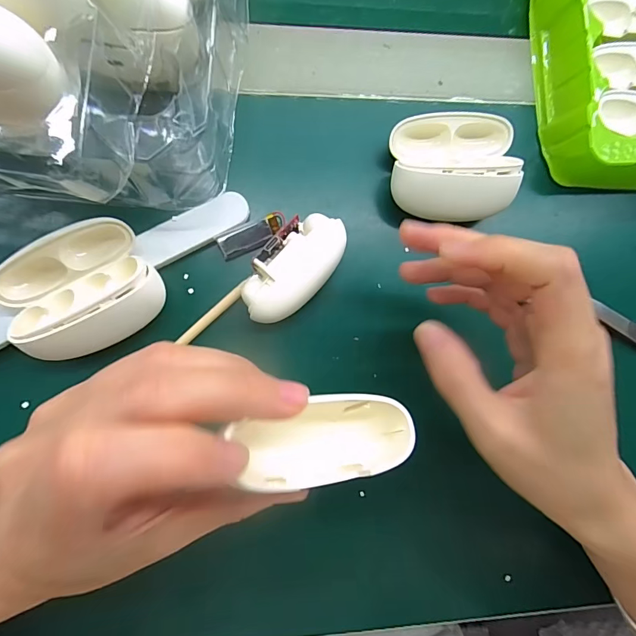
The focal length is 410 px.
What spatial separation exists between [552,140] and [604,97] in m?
0.03

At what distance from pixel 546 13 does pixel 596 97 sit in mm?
65

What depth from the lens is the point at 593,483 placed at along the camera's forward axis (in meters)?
0.16

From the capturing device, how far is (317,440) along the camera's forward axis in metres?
0.15

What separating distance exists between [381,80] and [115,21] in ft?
0.47

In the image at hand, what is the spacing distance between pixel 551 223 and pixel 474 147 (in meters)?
0.07

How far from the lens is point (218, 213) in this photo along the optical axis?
0.22 metres

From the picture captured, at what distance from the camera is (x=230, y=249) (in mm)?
215

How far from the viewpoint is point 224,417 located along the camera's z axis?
0.11 meters

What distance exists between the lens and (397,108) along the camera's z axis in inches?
9.31

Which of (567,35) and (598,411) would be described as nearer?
(598,411)

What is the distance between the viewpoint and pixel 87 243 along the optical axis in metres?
0.19

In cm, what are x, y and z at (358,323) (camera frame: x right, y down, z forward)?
(2.3, 0.3, 23.0)

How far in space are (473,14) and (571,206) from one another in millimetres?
132

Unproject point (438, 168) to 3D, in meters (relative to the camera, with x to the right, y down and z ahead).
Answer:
(0.061, -0.075, 0.205)

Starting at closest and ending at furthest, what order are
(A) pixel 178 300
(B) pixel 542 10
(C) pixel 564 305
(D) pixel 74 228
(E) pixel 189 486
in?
(E) pixel 189 486, (C) pixel 564 305, (D) pixel 74 228, (A) pixel 178 300, (B) pixel 542 10

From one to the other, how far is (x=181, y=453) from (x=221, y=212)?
0.15 meters

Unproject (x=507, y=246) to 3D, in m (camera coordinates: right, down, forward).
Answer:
(0.066, -0.025, 0.142)

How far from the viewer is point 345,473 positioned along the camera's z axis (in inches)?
5.28

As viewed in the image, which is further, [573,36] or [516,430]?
[573,36]

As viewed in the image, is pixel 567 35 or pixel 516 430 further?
pixel 567 35

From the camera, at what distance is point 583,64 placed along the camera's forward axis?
22.3 cm

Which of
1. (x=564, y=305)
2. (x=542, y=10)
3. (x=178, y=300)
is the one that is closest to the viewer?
(x=564, y=305)
